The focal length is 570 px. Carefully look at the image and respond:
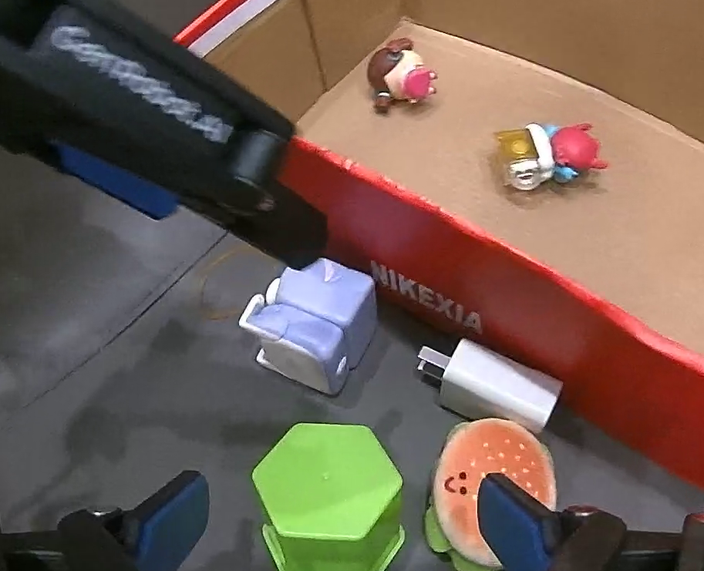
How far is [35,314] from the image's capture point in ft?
0.918

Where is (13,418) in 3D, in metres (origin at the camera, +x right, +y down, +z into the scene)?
(-0.182, 0.067, 0.262)

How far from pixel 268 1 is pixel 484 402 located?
231 millimetres

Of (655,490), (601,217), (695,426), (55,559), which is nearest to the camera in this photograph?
(55,559)

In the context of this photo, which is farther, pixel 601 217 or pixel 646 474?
pixel 601 217

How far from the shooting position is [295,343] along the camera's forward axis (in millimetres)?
201

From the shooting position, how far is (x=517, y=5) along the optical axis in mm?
304

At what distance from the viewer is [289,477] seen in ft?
0.548

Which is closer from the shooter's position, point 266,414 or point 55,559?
point 55,559

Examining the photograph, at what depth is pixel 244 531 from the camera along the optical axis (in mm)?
225

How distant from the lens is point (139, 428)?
10.00 inches

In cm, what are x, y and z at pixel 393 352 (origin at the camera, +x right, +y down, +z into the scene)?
(1.9, 3.0, 25.9)

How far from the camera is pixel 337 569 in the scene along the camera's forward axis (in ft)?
0.569

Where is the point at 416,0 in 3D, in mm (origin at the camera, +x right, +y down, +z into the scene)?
(44, -194, 351)

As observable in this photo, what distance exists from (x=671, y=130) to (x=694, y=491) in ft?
0.682

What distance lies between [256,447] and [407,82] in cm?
21.6

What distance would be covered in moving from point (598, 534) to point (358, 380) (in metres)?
0.178

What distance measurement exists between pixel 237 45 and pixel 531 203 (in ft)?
0.574

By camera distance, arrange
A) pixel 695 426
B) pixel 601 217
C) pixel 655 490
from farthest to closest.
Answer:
pixel 601 217 → pixel 655 490 → pixel 695 426

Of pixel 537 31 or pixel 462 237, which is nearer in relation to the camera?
pixel 462 237

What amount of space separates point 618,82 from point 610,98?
1.4cm

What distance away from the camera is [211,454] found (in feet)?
0.802

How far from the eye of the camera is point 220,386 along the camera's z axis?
0.262 meters
